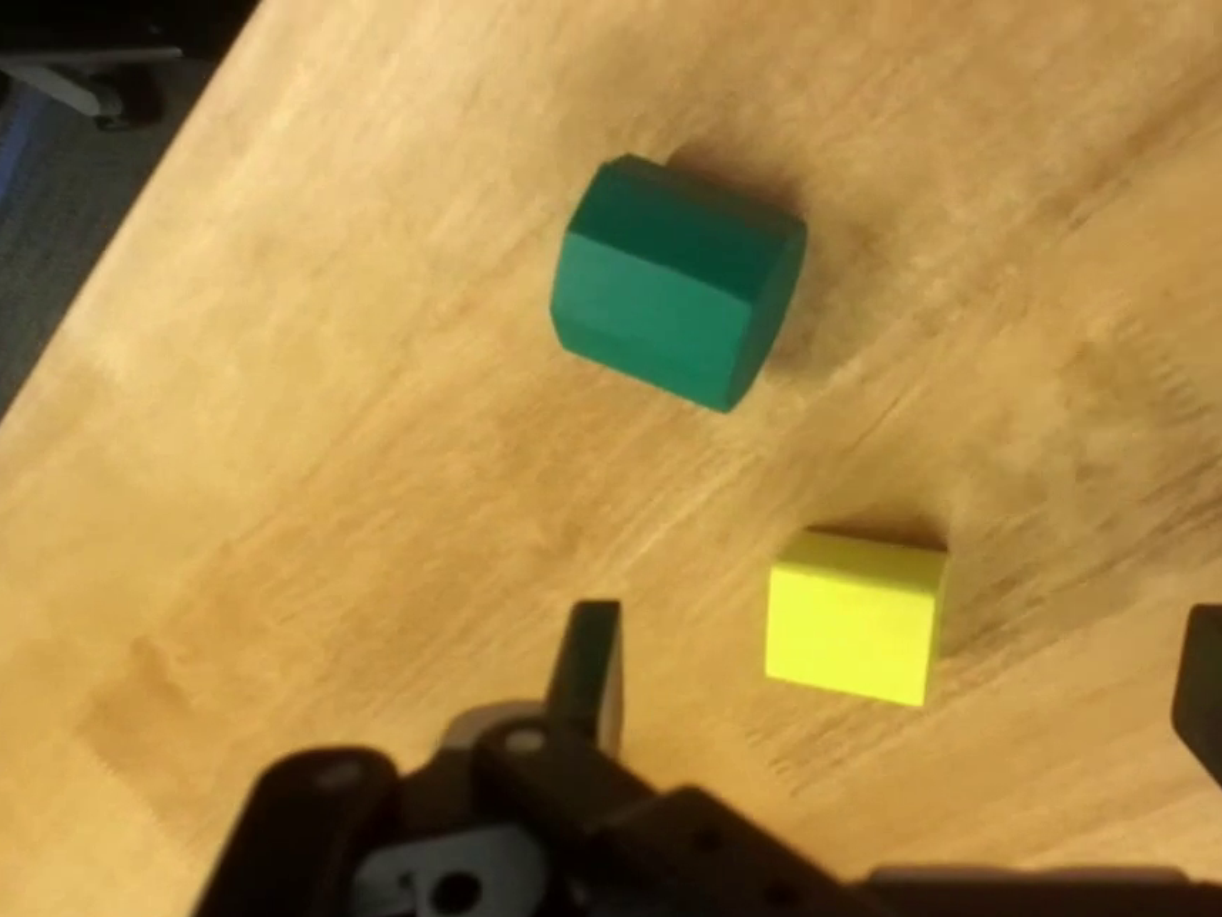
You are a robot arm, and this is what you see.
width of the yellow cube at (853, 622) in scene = 3.5 cm
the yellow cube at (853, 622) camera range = 21.3 cm
